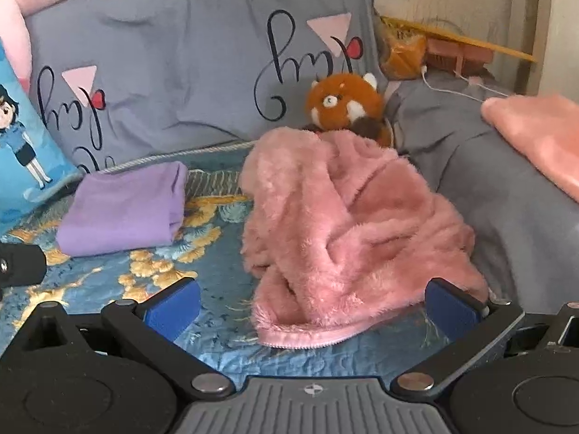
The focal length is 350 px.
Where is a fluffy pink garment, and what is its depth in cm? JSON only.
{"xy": [351, 228], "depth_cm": 42.8}
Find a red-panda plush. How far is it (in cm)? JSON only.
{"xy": [343, 103], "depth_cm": 62.9}
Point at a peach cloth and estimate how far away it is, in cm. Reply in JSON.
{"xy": [567, 150], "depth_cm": 39.9}
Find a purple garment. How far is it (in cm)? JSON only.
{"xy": [126, 211], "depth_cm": 50.2}
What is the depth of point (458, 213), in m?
0.444
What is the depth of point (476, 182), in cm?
46.0
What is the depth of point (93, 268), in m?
0.469
